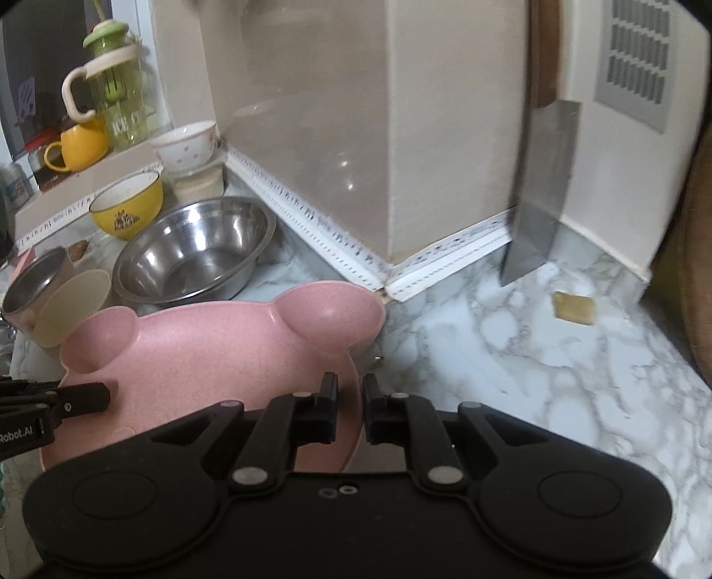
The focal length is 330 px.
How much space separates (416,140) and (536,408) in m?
0.214

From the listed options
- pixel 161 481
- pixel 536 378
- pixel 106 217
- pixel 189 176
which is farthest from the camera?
pixel 189 176

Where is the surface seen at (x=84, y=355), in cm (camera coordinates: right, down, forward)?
(-17.7, 3.5, 16.8)

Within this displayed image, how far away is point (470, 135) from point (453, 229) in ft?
0.261

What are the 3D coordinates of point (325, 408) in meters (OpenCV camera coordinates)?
(-0.007, 0.033, 0.100)

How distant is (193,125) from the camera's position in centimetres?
45.3

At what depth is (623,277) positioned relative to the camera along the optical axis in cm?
26.5

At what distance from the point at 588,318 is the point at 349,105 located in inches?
11.36

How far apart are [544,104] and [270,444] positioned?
0.937 ft

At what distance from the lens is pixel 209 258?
37.6cm

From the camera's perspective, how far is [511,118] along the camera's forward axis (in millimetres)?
210

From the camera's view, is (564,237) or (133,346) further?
(564,237)

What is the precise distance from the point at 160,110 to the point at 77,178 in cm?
21.3

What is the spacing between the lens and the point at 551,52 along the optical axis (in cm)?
16.2

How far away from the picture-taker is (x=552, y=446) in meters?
0.060

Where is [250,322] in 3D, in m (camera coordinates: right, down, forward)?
(-0.060, 0.012, 0.196)

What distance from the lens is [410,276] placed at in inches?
9.70

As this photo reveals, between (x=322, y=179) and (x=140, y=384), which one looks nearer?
(x=140, y=384)

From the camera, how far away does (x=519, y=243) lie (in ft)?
0.954

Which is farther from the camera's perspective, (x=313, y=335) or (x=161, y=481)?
(x=313, y=335)

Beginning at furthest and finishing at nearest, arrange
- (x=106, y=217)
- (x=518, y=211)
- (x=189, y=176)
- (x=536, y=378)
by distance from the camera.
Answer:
(x=189, y=176) → (x=106, y=217) → (x=518, y=211) → (x=536, y=378)

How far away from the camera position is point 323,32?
161 millimetres

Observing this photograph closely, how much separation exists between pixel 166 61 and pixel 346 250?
479 mm
